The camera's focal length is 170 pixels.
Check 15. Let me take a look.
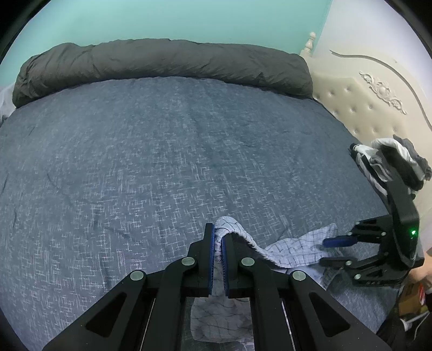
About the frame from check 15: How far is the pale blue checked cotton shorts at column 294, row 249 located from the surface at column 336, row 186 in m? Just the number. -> 0.31
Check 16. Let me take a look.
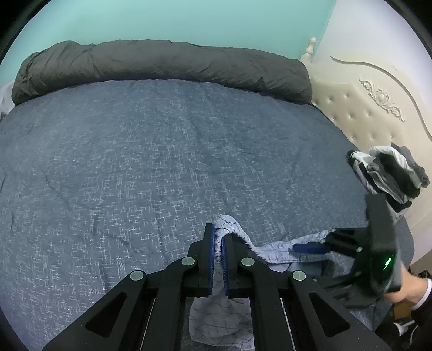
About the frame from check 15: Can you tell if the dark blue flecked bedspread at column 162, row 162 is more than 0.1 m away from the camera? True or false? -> true
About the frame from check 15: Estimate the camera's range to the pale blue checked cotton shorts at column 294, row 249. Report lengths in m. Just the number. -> 0.23
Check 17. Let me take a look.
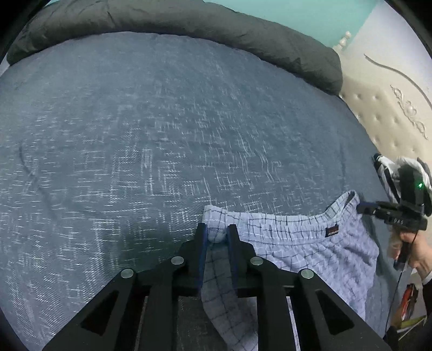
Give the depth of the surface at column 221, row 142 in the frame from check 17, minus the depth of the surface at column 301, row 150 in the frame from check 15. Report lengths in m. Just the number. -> -0.27
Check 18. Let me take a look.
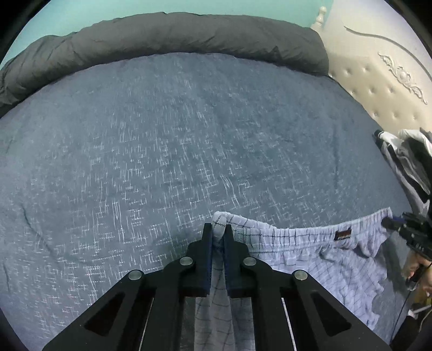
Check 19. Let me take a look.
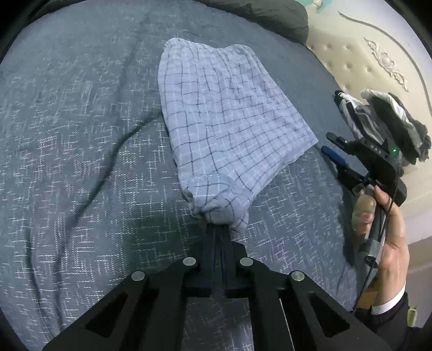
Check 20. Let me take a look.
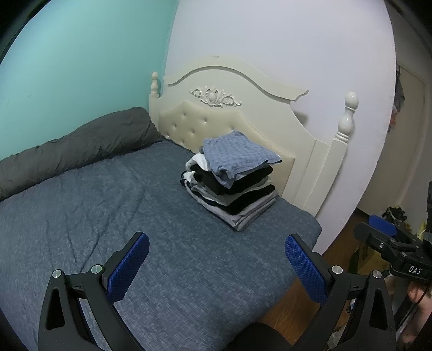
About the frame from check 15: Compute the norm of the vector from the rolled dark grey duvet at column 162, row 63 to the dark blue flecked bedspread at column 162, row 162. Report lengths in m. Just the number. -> 0.55
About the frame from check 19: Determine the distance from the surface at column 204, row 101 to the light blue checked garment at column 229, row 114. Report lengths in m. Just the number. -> 0.03
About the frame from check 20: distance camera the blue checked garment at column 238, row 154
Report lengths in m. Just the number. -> 0.47
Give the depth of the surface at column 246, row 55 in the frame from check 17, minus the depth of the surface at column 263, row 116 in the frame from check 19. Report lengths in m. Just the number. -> 0.30
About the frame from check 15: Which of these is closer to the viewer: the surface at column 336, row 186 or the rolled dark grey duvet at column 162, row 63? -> surface at column 336, row 186
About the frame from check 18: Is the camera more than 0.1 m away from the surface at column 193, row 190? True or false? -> true
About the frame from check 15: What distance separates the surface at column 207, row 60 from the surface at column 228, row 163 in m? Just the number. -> 0.60
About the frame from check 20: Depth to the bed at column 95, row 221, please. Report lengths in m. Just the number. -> 0.51
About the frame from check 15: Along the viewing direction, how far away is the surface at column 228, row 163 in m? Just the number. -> 0.35
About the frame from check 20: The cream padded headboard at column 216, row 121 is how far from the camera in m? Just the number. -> 0.87
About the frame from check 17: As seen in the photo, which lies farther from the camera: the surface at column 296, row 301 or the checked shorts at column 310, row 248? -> checked shorts at column 310, row 248
